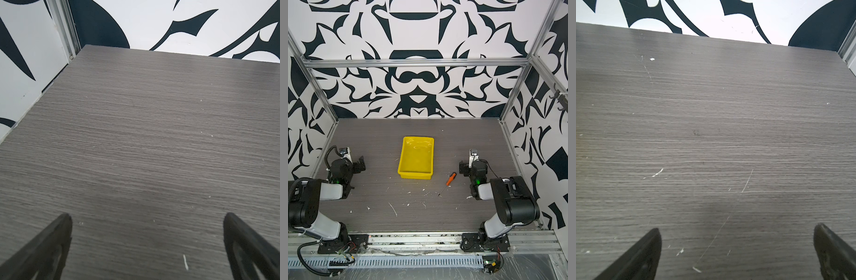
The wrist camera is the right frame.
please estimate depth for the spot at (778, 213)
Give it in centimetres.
About 14 cm from the camera.

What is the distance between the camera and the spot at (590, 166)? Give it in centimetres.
Maybe 18 cm.

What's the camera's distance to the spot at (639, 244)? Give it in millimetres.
The depth is 85 mm.

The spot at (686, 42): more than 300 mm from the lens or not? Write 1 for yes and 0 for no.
1

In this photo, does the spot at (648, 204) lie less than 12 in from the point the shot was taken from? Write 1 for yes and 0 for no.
1

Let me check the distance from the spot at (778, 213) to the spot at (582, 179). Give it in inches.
7 in

